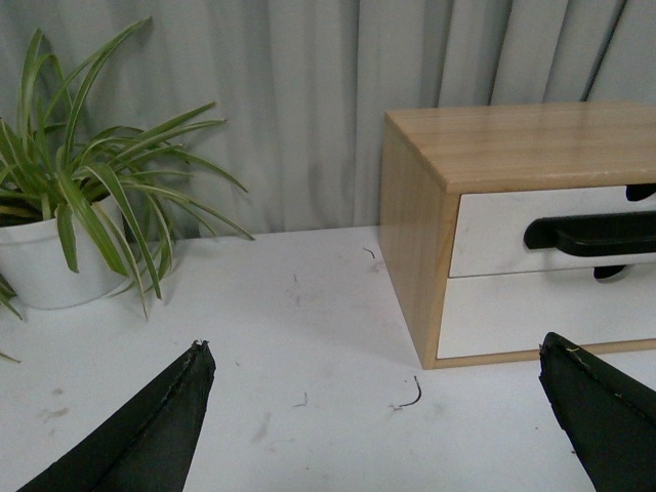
the handle lateral position vs fingertips (cm; use signs: + is left):
-21.9
the drawer @ <493, 219> from gripper fingertips (cm):
27.2
end effector to the handle axial (cm):
21.4
